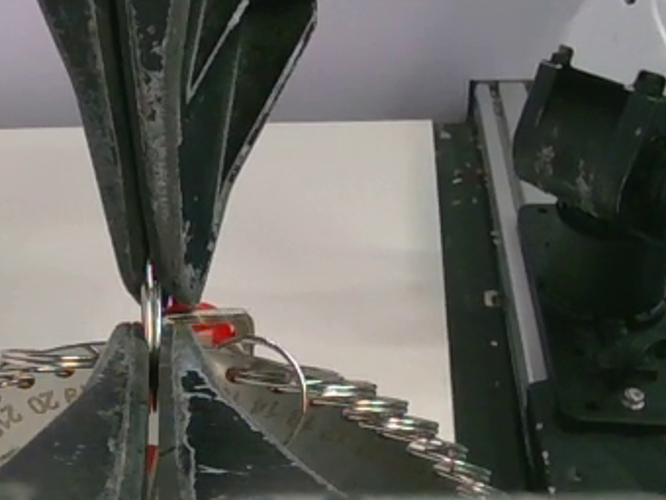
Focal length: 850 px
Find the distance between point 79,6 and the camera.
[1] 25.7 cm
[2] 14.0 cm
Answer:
2
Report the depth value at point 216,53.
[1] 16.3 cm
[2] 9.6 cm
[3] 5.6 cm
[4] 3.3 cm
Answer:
1
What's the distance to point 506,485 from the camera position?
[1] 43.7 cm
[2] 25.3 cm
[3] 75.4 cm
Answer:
1
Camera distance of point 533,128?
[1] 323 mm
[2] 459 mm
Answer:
2
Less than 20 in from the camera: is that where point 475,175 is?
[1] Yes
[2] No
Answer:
2
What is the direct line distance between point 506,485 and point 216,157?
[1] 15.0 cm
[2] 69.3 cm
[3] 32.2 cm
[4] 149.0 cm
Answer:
3
